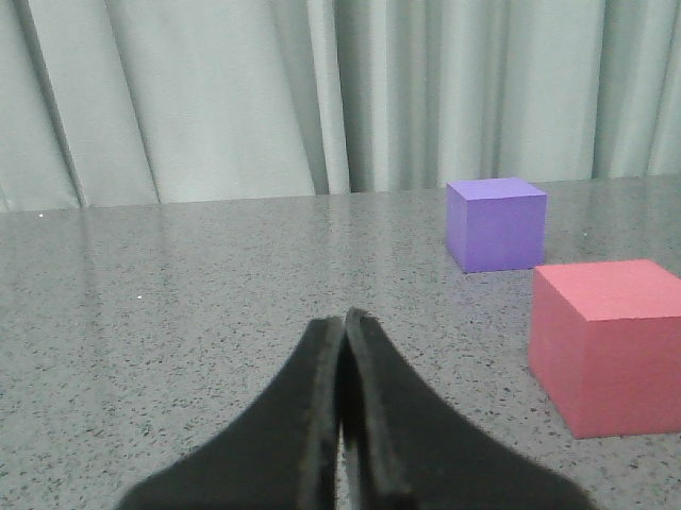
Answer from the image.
**Give me the width of the purple cube seen at (495, 215), please.**
~0.077 meters

**need distance the pinkish-red cube seen at (607, 318) to the purple cube seen at (495, 215)**
~0.184 meters

**In terms of depth, which comes first from the camera: the purple cube seen at (495, 215) or the pinkish-red cube seen at (607, 318)?**
the pinkish-red cube

